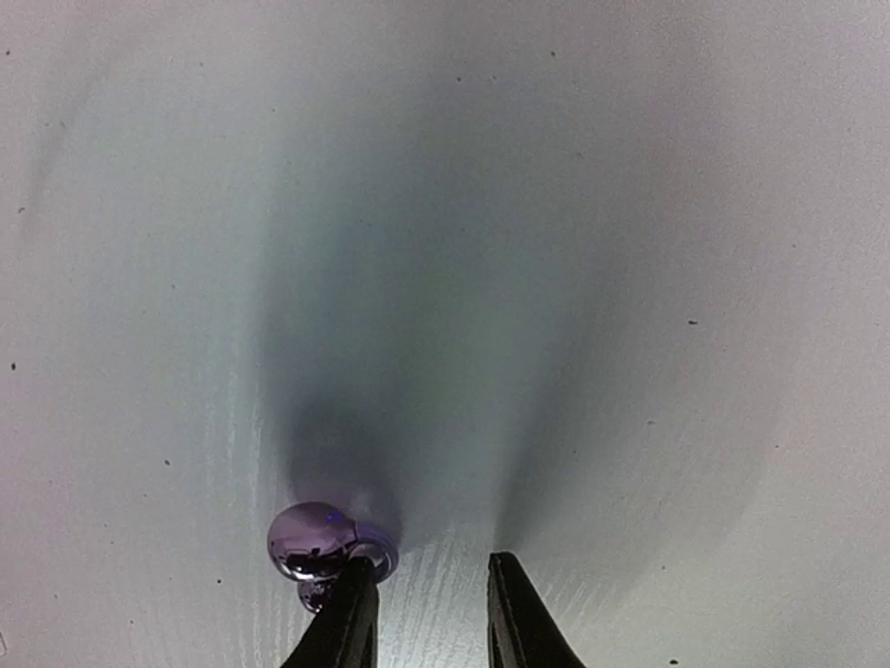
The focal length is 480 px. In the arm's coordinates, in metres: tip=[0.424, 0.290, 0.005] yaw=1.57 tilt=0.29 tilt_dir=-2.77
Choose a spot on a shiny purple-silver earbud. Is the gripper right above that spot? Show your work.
Shiny purple-silver earbud: at (314, 540)
Spot straight below the gripper: (434, 563)
Gap right in the image ≈ -0.023 m
Gap up in the image ≈ 0.012 m
Image right, in the arm's axes = (cos(yaw), sin(yaw)) = (cos(1.57), sin(1.57)) = (0.001, 1.000)
Image up, in the arm's axes = (-sin(yaw), cos(yaw)) = (-1.000, 0.001)
Move = gap right × image right + gap up × image up = -0.023 × (0.001, 1.000) + 0.012 × (-1.000, 0.001) = (-0.012, -0.023) m
Goal = tip + move = (0.424, 0.290) + (-0.012, -0.023) = (0.412, 0.267) m
Distance to move = √((-0.012)² + (-0.023)²) = 0.026 m
Lined up (within 0.02 m)? 0.026 ≥ 0.02, so no
